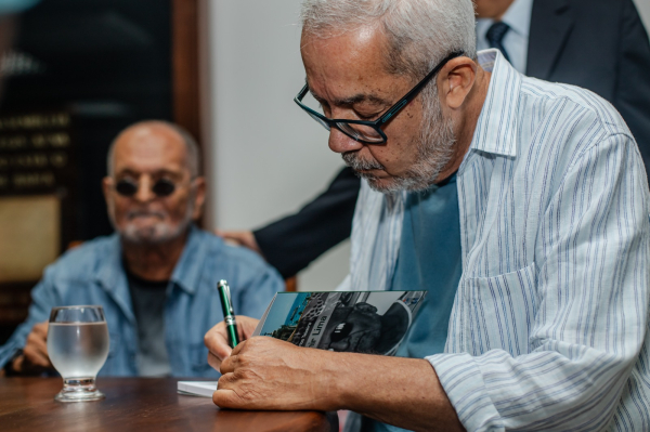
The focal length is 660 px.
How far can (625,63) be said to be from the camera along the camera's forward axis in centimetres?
184

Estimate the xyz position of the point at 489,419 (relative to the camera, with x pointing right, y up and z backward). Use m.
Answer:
(0.23, -0.28, -0.92)

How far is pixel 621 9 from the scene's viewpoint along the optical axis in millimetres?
1875

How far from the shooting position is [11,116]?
313 cm

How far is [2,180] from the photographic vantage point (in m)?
3.13

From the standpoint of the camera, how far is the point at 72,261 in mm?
2254

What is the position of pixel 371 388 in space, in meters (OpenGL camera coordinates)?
(0.07, -0.24, -0.93)

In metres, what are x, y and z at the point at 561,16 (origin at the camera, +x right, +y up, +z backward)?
(0.70, 0.59, -1.93)

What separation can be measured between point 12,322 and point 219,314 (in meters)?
1.46

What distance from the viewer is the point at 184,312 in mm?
2111

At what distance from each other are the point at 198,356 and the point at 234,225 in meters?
0.84

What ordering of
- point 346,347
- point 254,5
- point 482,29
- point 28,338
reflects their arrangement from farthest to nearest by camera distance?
point 254,5 > point 482,29 > point 28,338 > point 346,347

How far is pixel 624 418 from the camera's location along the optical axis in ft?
3.41

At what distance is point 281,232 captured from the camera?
7.32ft

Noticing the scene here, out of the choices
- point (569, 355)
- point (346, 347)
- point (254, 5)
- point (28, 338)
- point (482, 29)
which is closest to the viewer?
point (569, 355)

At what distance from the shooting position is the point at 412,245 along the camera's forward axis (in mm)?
1436

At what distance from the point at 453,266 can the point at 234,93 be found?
5.72ft

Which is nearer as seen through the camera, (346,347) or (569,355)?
(569,355)

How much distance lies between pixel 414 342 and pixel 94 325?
61cm

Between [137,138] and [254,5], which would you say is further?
[254,5]

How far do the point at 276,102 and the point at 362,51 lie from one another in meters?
1.70

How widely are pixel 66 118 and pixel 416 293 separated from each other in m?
2.52

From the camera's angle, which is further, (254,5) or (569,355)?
(254,5)
